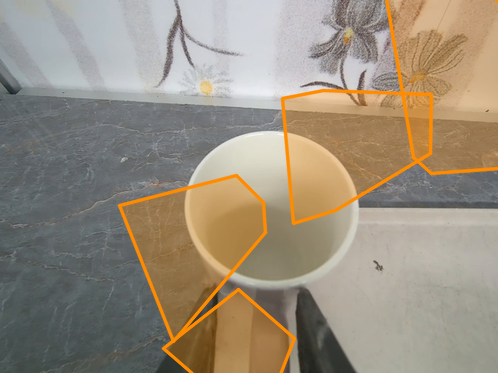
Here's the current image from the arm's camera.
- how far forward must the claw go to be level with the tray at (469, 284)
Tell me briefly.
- 58 mm in the pointing direction.
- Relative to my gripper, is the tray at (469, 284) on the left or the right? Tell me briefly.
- Hmm, right.
